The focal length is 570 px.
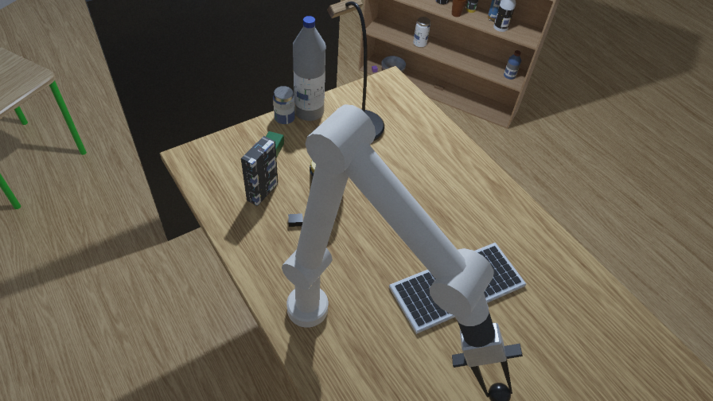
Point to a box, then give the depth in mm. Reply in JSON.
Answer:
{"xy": [259, 170], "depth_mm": 1377}

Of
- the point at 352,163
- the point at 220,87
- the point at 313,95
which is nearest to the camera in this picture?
the point at 352,163

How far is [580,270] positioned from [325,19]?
1.235 m

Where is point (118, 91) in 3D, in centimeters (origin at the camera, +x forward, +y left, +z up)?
(176.6, 74.0, 34.1)

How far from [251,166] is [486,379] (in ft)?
2.336

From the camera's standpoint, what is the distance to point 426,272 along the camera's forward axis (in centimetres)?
134.4

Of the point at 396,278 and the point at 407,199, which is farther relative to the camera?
the point at 396,278

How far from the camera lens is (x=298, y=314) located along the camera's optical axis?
1.231m

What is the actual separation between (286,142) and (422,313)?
63.4cm

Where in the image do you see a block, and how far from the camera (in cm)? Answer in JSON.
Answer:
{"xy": [295, 219], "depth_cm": 141.1}

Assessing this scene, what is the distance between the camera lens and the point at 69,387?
6.529ft

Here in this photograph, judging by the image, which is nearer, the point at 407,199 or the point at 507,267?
the point at 407,199

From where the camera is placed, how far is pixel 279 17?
191.2 cm

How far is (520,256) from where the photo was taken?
1.407 metres

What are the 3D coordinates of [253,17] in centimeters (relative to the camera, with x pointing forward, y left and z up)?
(185.6, 33.8, 59.8)

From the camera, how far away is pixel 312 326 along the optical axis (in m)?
1.247

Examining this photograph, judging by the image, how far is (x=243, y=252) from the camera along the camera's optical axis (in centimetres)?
136.3

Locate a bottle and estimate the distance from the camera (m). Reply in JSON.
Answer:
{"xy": [309, 72], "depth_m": 1.525}

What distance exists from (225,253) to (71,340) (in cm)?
111.7

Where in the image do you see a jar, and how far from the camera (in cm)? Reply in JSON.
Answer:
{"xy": [283, 105], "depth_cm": 158.4}

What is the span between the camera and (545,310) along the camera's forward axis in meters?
1.316
